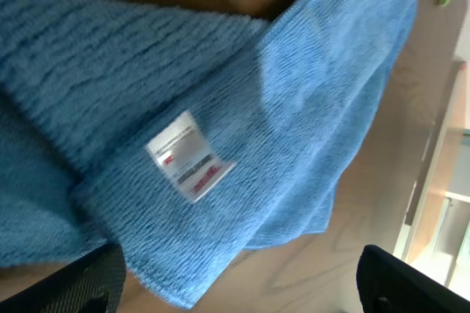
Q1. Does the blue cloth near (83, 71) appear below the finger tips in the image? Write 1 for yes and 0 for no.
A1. 0

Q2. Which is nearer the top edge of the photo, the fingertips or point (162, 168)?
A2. Point (162, 168)

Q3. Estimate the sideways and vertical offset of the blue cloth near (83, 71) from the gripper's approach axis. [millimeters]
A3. Left by 43 mm and up by 59 mm

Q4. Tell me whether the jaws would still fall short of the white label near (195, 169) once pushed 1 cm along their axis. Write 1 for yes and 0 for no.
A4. 1

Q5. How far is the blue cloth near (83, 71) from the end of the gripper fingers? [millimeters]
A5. Roughly 74 mm

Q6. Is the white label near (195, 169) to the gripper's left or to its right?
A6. Left

